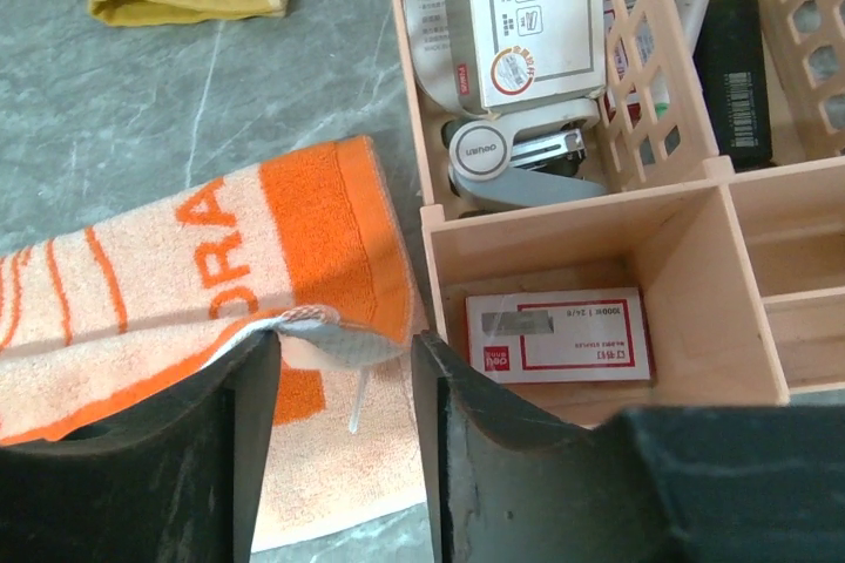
distance left right from fingers to the stapler? Answer in centimeters.
Right: 7.0 centimeters.
The staple box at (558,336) left of the gripper? Yes or no?
No.
what's the side-to-side gap from the fingers to the orange towel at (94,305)
Answer in centimeters.
Left: 13.1 centimeters.
Distance from the jaw tips to the staple box along the approach axis? Answer in centimeters.
3.2 centimeters.
